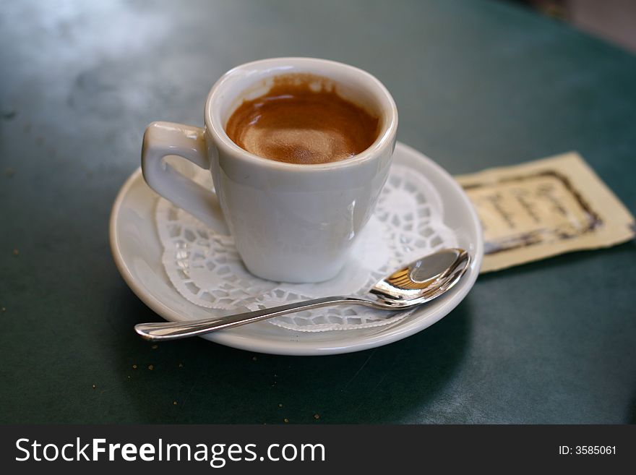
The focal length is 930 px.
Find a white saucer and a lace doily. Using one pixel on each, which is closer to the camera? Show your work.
White saucer: pixel (269, 336), depth ≈ 26.8 cm
Lace doily: pixel (363, 267), depth ≈ 30.7 cm
Comparison: 26.8 < 30.7
Closer: white saucer
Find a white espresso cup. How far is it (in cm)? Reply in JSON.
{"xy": [274, 190], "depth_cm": 26.7}
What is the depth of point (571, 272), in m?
0.323
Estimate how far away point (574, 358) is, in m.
0.292
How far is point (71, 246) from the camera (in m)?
0.316
